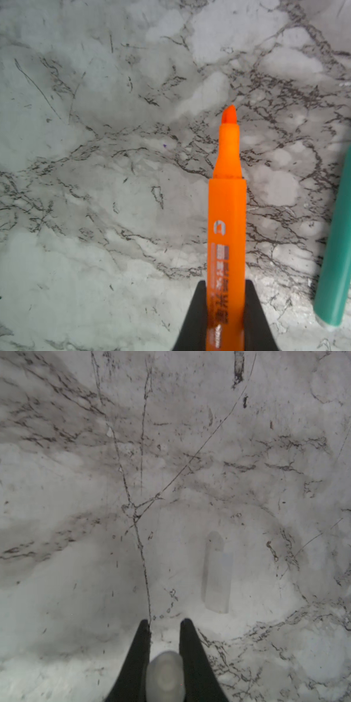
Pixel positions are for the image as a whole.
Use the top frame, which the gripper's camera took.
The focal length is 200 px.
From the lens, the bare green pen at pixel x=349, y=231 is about 0.08 m away.
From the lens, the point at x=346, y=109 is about 0.09 m away.
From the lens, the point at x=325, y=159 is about 0.10 m away.
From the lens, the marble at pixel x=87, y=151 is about 0.17 m away.
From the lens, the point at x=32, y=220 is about 0.20 m away.
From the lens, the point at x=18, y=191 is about 0.21 m away.
